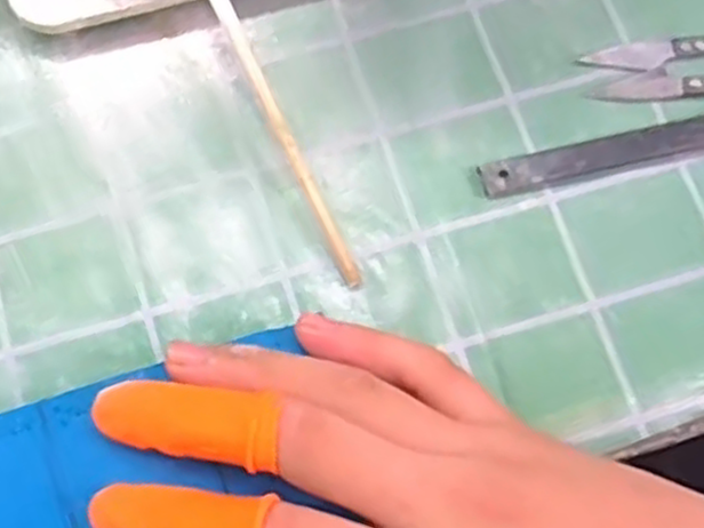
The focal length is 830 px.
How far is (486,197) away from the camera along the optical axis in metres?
0.294

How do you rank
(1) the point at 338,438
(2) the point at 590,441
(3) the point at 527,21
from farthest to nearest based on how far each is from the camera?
(3) the point at 527,21 → (2) the point at 590,441 → (1) the point at 338,438

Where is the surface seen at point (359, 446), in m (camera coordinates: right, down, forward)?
(0.001, 0.047, 0.218)

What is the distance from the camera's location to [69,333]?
0.856ft

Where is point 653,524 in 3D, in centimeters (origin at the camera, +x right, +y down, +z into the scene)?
(7.4, 6.5, 22.6)

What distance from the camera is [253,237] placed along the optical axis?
0.914ft

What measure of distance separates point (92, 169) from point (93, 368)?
2.68 inches

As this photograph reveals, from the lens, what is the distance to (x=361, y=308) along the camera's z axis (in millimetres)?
279

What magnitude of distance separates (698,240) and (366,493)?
15.7 cm

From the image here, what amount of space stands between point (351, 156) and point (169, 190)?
6.4 cm

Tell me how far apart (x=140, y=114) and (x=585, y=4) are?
0.168m

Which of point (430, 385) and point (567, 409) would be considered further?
point (567, 409)

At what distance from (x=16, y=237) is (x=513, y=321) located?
16.9 centimetres

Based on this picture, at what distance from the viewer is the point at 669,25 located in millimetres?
316

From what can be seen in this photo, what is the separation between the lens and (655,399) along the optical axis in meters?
0.288

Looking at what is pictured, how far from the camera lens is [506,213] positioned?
29.4 centimetres

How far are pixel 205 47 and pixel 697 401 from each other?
203 mm

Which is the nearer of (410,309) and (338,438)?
(338,438)

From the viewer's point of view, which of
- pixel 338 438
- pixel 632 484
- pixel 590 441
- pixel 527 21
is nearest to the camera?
pixel 338 438

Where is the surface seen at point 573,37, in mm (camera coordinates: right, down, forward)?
(79, -83, 314)

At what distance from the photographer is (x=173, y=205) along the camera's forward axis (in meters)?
0.276

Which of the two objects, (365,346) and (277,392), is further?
(365,346)

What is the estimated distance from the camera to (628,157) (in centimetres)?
29.9
